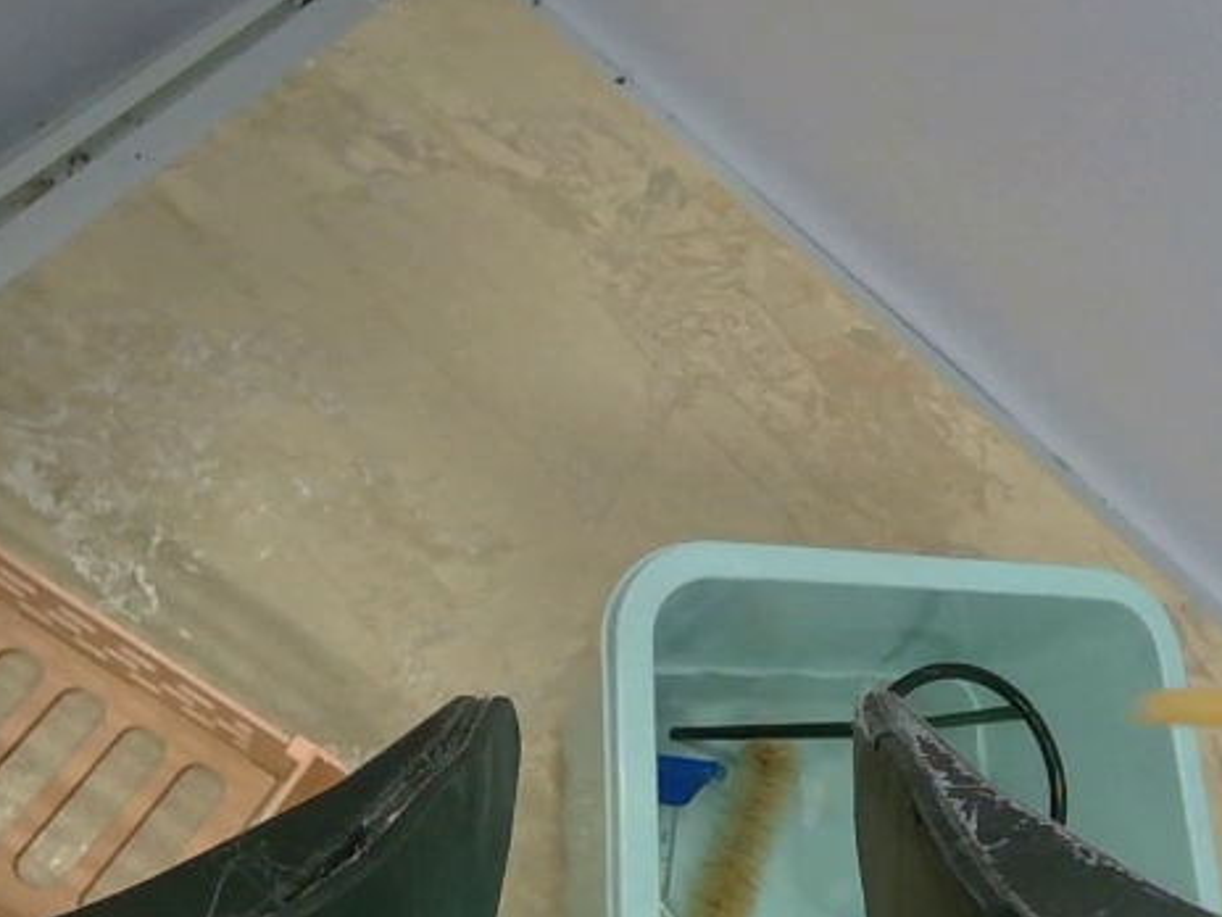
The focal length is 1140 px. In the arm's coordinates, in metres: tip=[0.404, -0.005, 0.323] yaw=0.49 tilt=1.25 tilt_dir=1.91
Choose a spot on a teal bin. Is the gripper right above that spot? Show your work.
Teal bin: at (759, 631)
Going straight down, the gripper lands at: (361, 886)
Error right in the picture ~ 0.111 m
Error up in the picture ~ 0.085 m
Picture right, in the arm's axes = (cos(yaw), sin(yaw)) = (cos(0.49), sin(0.49)) = (0.882, 0.471)
Picture up, in the arm's axes = (-sin(yaw), cos(yaw)) = (-0.471, 0.882)
Move = error right * picture right + error up * picture up = 0.111 * (0.882, 0.471) + 0.085 * (-0.471, 0.882) = (0.058, 0.127) m
New position = tip + move = (0.404, -0.005) + (0.058, 0.127) = (0.462, 0.122) m
Distance to move = sqrt(0.058**2 + 0.127**2) = 0.140 m
Lined up (within 0.02 m)? 0.140 >= 0.02, so no
